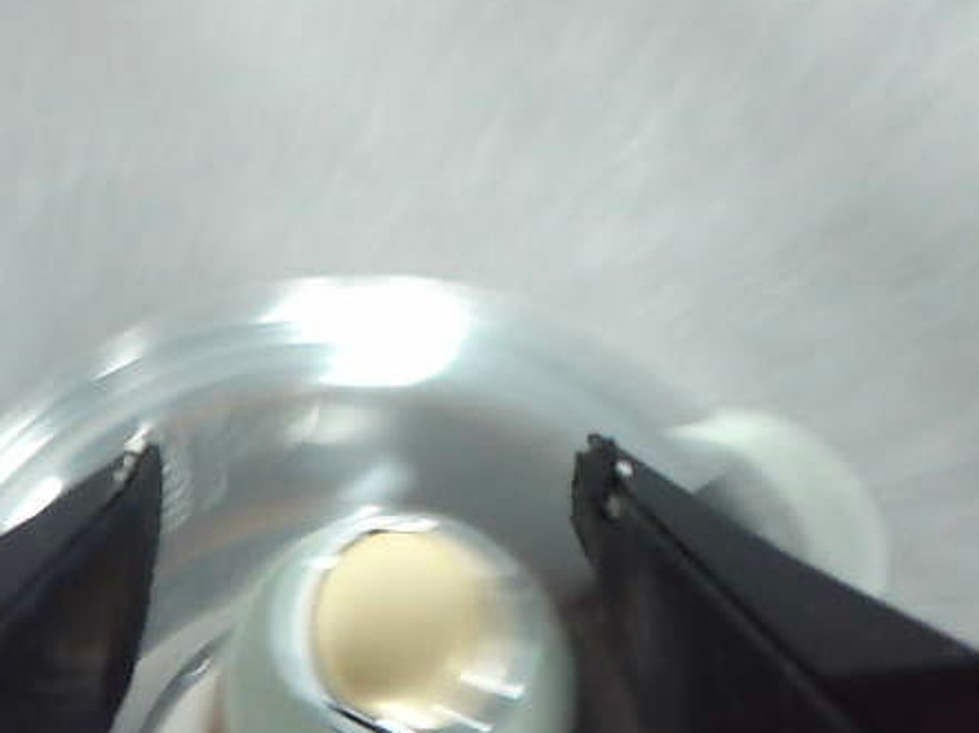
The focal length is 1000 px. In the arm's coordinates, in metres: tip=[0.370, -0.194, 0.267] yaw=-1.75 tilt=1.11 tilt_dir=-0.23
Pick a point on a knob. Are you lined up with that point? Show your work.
Knob: at (399, 625)
Spot straight below the gripper: (343, 664)
Gap right in the picture ≈ 0.010 m
Gap up in the picture ≈ 0.007 m
Picture right, in the arm's axes = (cos(yaw), sin(yaw)) = (cos(-1.75), sin(-1.75)) = (-0.178, -0.984)
Picture up, in the arm's axes = (-sin(yaw), cos(yaw)) = (0.984, -0.178)
Move = gap right × picture right + gap up × picture up = 0.010 × (-0.178, -0.984) + 0.007 × (0.984, -0.178) = (0.005, -0.011) m
Target = tip + move = (0.370, -0.194) + (0.005, -0.011) = (0.375, -0.205) m
Distance to move = √(0.005² + (-0.011)²) = 0.012 m
Lined up (within 0.02 m)? 0.012 < 0.02, so yes
